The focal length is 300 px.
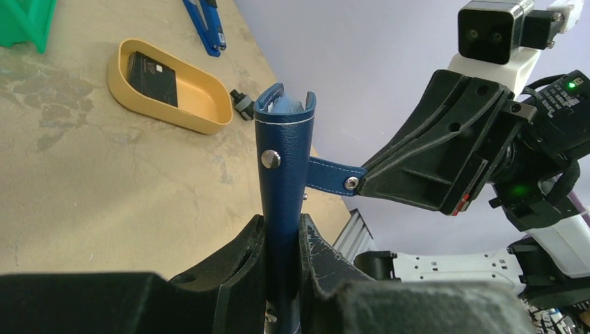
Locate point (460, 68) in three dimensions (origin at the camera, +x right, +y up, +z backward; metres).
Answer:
(0.132, 0.083, -0.242)

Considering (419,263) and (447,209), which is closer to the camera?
(447,209)

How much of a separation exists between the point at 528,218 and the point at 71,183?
483 mm

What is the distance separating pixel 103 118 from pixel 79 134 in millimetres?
39

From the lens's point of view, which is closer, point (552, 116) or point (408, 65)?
point (552, 116)

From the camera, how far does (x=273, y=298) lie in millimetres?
122

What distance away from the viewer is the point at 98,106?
38.1cm

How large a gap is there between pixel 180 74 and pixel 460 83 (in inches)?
16.91

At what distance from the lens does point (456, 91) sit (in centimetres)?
22.0

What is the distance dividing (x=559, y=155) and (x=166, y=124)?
0.477 meters

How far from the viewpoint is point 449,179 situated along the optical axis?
22.4 cm

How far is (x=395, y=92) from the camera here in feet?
2.320

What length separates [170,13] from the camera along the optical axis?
1.856 feet

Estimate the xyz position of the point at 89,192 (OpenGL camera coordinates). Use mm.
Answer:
(-237, -25, -333)

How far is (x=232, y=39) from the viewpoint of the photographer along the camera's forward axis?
704 mm

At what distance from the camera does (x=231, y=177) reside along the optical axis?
519 mm

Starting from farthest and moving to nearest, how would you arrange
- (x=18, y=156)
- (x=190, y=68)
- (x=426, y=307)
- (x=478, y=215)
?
(x=478, y=215), (x=190, y=68), (x=18, y=156), (x=426, y=307)

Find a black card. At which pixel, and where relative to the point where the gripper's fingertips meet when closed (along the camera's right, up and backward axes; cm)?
[152,69], offset (-20.9, 17.3, -29.1)
